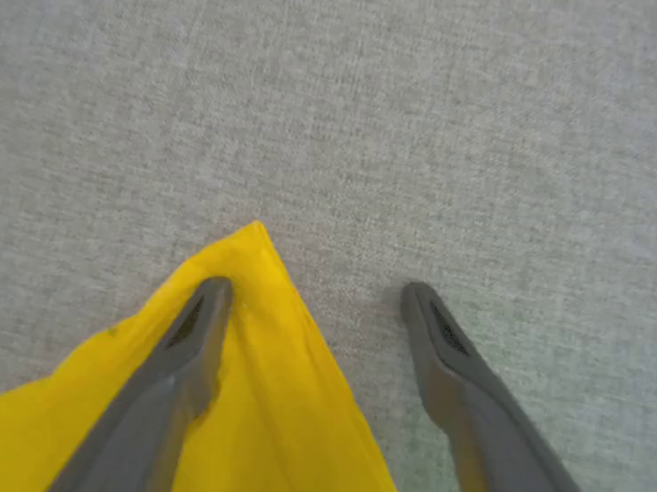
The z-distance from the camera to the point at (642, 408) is 10.2 cm.
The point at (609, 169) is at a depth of 11.0 cm.
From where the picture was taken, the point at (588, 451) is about 9.9 cm away.
